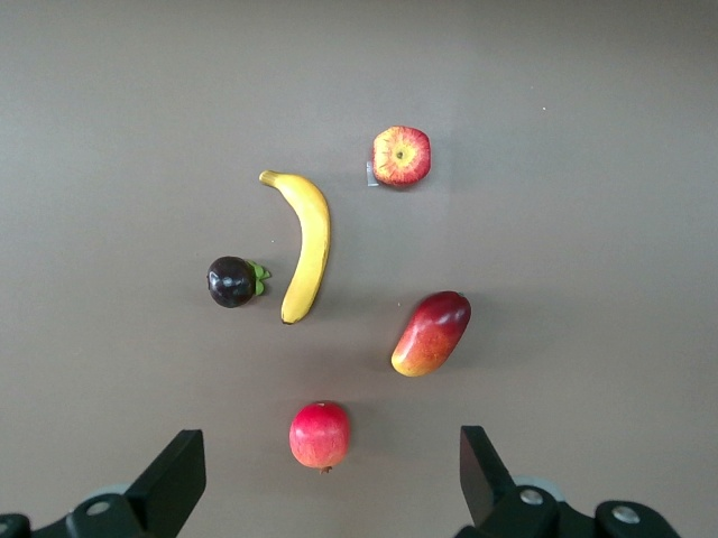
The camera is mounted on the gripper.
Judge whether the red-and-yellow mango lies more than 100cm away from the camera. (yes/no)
No
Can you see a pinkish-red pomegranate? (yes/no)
Yes
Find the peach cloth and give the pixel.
No peach cloth visible
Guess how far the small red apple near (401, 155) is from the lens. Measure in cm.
47.7
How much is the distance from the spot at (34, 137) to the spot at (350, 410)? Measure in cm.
53.6
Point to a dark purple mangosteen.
(232, 281)
